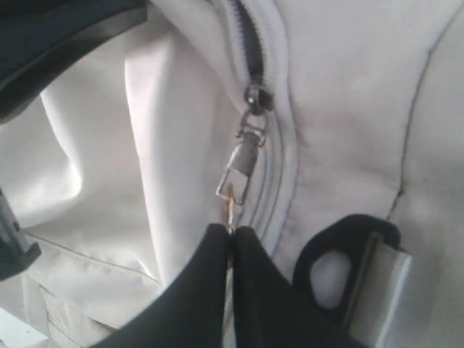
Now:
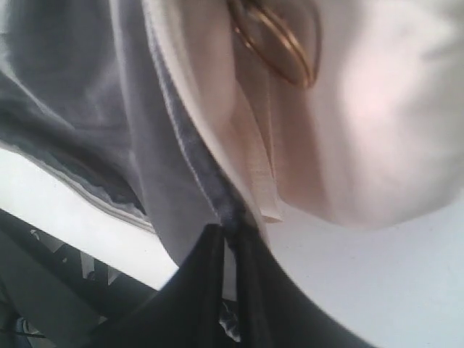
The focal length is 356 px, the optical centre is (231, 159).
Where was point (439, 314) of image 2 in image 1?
out of view
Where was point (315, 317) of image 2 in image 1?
on the gripper
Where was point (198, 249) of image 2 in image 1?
on the gripper
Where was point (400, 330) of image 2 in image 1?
out of view
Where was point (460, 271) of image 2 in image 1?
out of view
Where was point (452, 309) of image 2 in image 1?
out of view
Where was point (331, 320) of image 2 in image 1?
on the gripper
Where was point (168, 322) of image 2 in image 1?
on the gripper
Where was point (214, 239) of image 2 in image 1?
on the gripper
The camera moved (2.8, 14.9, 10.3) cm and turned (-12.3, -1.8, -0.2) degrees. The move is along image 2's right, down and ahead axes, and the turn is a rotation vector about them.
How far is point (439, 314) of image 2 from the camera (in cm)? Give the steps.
Same point in image 1: out of view, so can't triangulate
Depth by eye ≈ 20.8 cm
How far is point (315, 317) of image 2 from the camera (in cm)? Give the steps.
Same point in image 1: it moves with the camera, so can't triangulate
Depth by eye ≈ 7.0 cm
